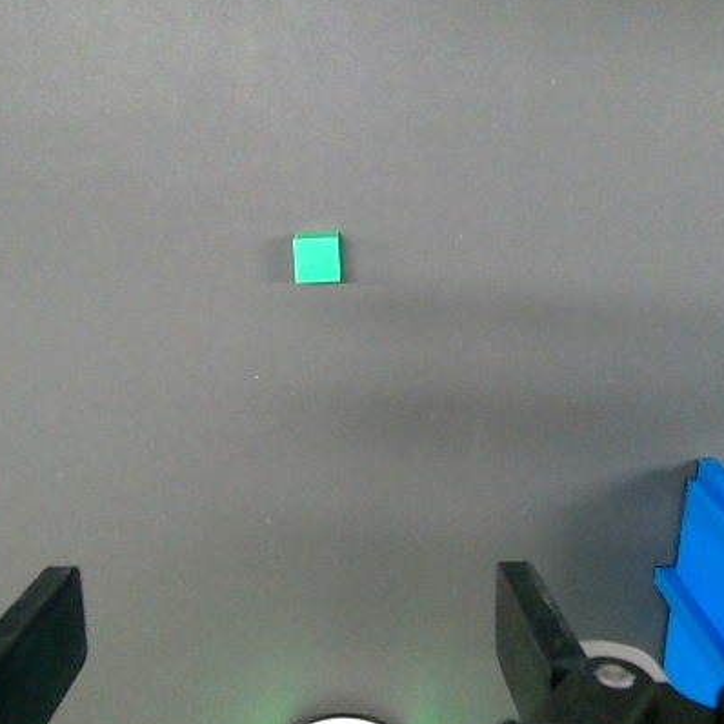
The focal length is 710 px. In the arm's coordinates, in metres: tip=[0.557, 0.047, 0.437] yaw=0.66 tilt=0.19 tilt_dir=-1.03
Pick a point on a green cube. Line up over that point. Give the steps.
Green cube: pixel (317, 250)
Where the gripper would land: (334, 278)
Gap right in the picture ≈ -0.013 m
Gap up in the picture ≈ 0.023 m
Picture right, in the arm's axes = (cos(yaw), sin(yaw)) = (cos(0.66), sin(0.66)) = (0.790, 0.613)
Picture up, in the arm's axes = (-sin(yaw), cos(yaw)) = (-0.613, 0.790)
Move = gap right × picture right + gap up × picture up = -0.013 × (0.790, 0.613) + 0.023 × (-0.613, 0.790) = (-0.024, 0.010) m
New position = tip + move = (0.557, 0.047) + (-0.024, 0.010) = (0.533, 0.057) m
Distance to move = √((-0.024)² + 0.010²) = 0.026 m
Lined up already (within 0.02 m)? 0.026 ≥ 0.02, so no
